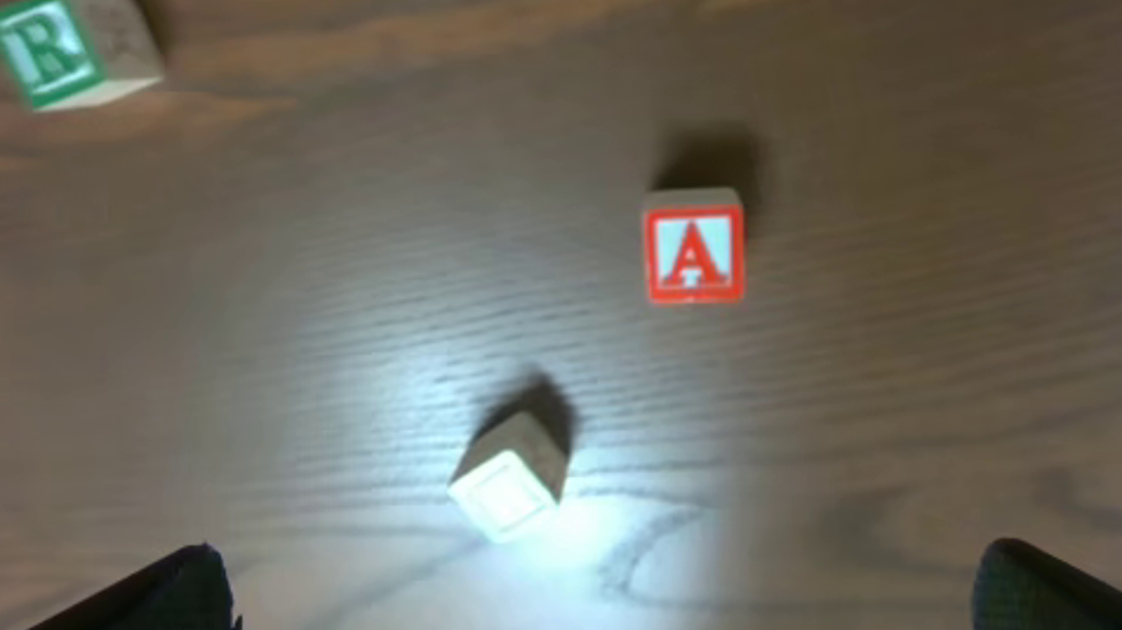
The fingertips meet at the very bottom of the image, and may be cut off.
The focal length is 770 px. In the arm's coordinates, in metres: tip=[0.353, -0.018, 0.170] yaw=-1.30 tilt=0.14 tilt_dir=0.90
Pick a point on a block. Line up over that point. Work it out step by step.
Block: pixel (71, 36)
Spot straight below the gripper: (635, 260)
Offset right in the picture ≈ -0.173 m
Offset up in the picture ≈ 0.073 m
Picture right, in the arm's axes = (cos(yaw), sin(yaw)) = (cos(-1.30), sin(-1.30)) = (0.267, -0.964)
Picture up, in the arm's axes = (-sin(yaw), cos(yaw)) = (0.964, 0.267)
Move = offset right * picture right + offset up * picture up = -0.173 * (0.267, -0.964) + 0.073 * (0.964, 0.267) = (0.024, 0.186) m
New position = tip + move = (0.353, -0.018) + (0.024, 0.186) = (0.377, 0.168) m
Distance to move = sqrt(0.024^2 + 0.186^2) = 0.188 m
Already lined up (within 0.02 m)? 0.188 >= 0.02, so no
